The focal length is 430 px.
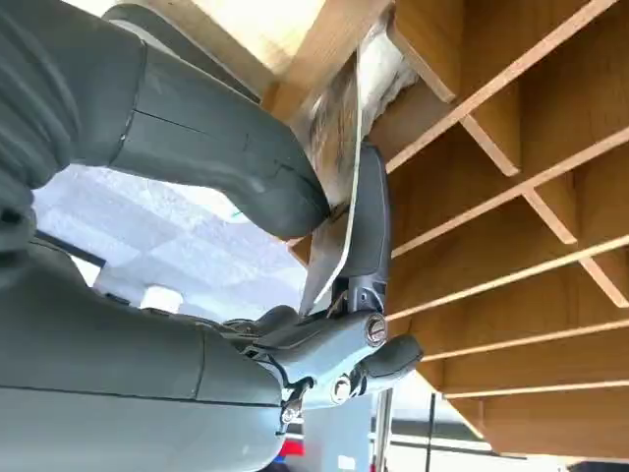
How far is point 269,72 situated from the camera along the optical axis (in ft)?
0.698

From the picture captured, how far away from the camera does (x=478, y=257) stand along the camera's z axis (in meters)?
0.155

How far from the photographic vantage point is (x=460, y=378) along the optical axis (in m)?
0.211

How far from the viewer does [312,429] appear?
1.257 metres

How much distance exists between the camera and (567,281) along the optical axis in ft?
0.503

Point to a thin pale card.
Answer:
(333, 168)

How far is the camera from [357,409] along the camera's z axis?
4.231ft
